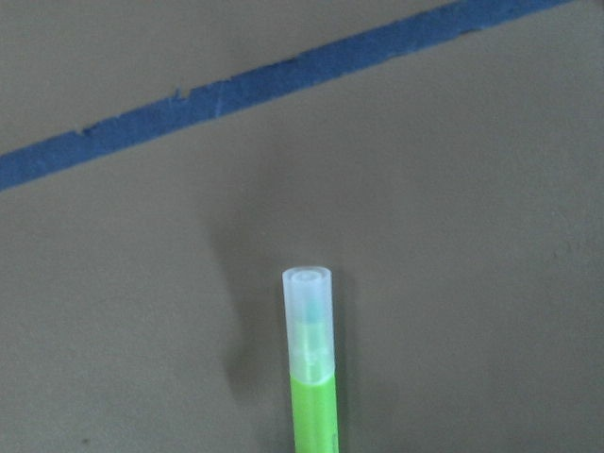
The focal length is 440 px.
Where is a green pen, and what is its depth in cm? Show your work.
Location: (314, 377)
Opposite edges: (289, 361), (334, 359)
Size in pixels = √((334 − 289)² + (361 − 359)²) = 45 px
Real size ≈ 1.5 cm
Depth = focal length × real size ÷ size in pixels = 440 × 1.5 ÷ 45 = 14.7 cm
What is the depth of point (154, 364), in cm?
15.8
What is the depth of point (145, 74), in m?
0.133
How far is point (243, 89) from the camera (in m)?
0.136
